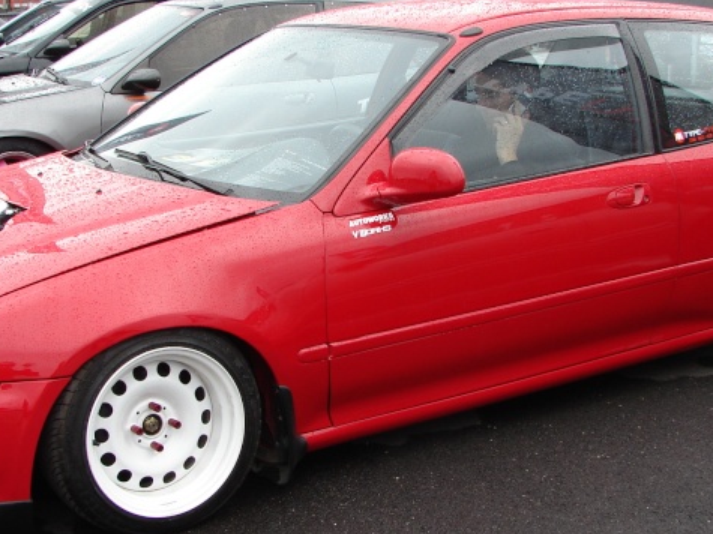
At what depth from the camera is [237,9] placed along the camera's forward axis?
24.2 ft

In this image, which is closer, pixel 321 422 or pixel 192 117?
pixel 321 422

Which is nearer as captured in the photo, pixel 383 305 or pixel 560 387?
pixel 383 305

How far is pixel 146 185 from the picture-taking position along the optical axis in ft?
11.8

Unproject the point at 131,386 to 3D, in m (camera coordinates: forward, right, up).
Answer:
(3.09, -0.61, -0.32)

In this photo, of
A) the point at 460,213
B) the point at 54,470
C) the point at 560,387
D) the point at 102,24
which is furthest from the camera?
the point at 102,24

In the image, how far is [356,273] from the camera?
336 centimetres

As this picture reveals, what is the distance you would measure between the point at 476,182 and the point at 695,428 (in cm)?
119

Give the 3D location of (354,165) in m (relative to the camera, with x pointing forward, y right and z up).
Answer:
(3.46, 0.00, 0.31)

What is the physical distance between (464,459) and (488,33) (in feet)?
4.62

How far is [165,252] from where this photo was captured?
312cm

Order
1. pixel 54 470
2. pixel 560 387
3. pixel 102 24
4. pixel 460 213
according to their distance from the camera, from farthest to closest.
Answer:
pixel 102 24 > pixel 560 387 > pixel 460 213 > pixel 54 470

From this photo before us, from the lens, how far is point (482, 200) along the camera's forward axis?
12.0 feet

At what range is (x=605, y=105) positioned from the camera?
13.3 ft

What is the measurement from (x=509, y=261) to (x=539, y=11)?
962mm

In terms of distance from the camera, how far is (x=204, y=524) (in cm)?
328

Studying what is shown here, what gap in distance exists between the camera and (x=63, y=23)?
8.87 metres

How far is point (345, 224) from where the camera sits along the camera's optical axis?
337 cm

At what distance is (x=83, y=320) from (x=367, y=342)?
2.91ft

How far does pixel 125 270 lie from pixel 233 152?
869mm

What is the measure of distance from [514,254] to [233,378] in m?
1.03

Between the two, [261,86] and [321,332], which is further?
[261,86]

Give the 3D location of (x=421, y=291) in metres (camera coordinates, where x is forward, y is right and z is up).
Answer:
(3.49, 0.20, -0.08)
